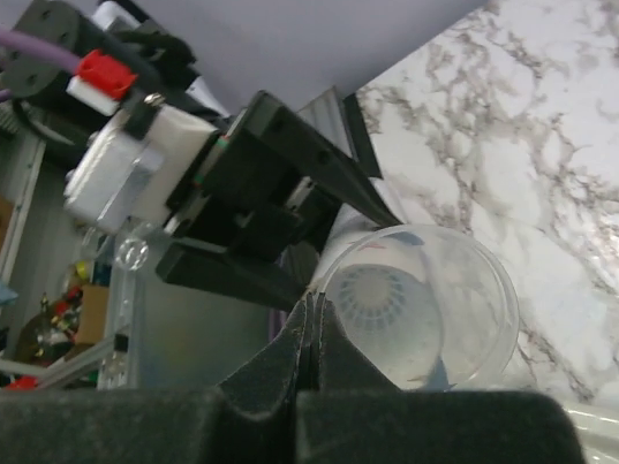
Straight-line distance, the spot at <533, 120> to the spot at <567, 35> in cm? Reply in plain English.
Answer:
Roughly 12.3 cm in a straight line.
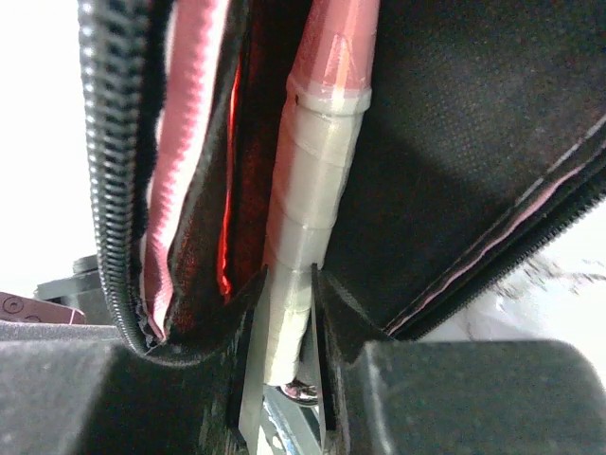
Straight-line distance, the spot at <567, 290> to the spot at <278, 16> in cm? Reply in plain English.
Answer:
Roughly 9.9 cm in a straight line.
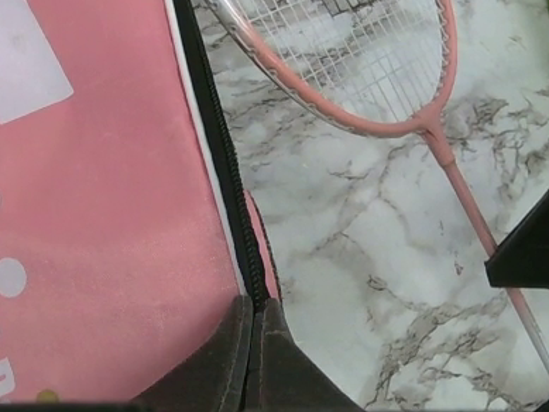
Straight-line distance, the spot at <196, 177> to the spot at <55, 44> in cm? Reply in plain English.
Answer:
Roughly 6.2 cm in a straight line.
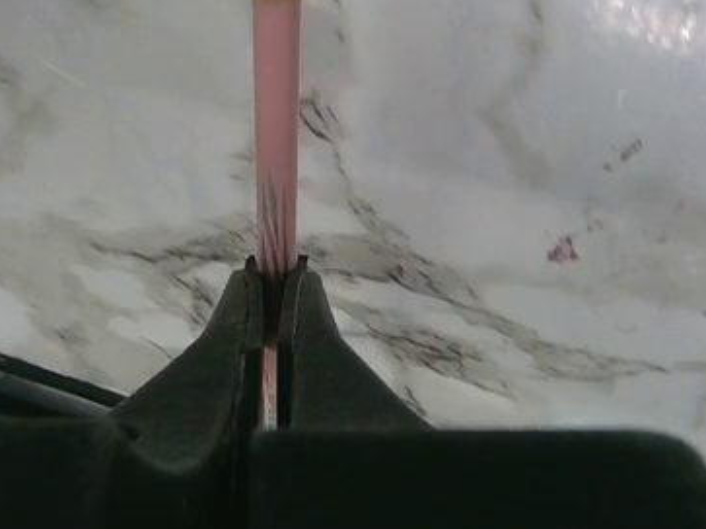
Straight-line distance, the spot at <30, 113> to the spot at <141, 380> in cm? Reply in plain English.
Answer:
Roughly 9.7 cm in a straight line.
